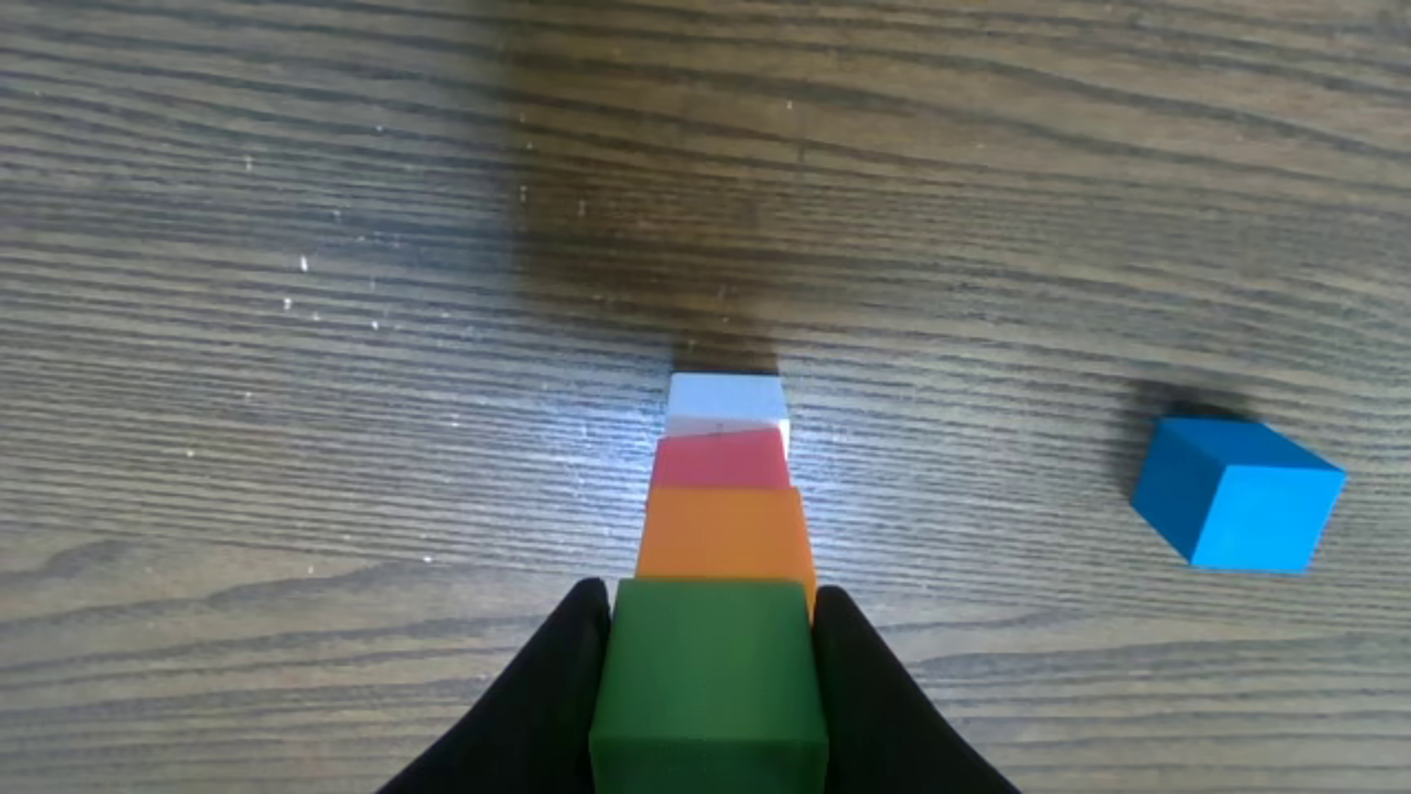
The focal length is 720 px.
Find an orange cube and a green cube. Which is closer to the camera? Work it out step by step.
Orange cube: at (728, 532), depth ≈ 11.3 cm
Green cube: at (708, 717), depth ≈ 8.0 cm
Depths: 8.0 < 11.3
Closer to the camera: green cube
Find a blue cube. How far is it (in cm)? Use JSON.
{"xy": [1237, 488], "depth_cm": 15.3}
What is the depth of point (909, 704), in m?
0.071
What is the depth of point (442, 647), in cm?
20.5
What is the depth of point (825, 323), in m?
0.168
